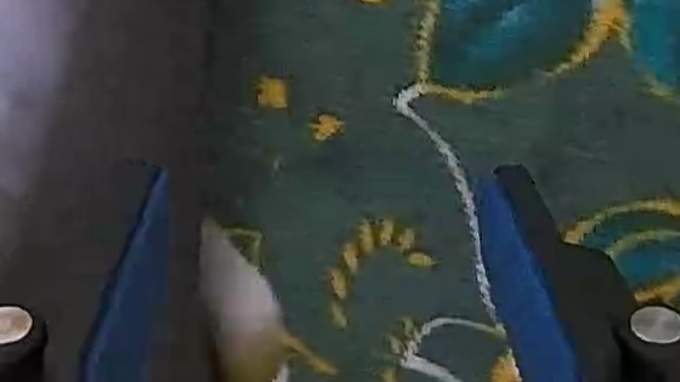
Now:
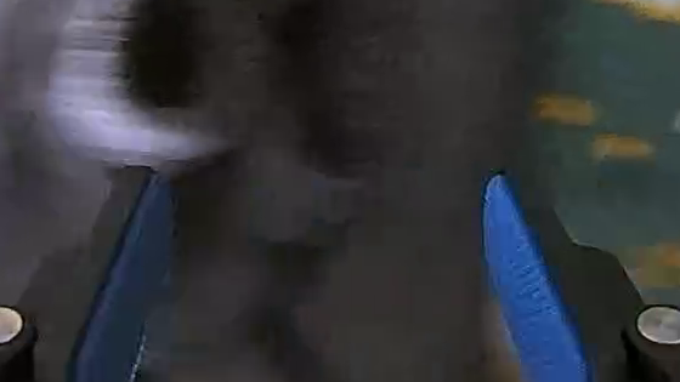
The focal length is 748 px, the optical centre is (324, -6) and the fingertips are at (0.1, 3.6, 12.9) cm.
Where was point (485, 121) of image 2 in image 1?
[173, 107]
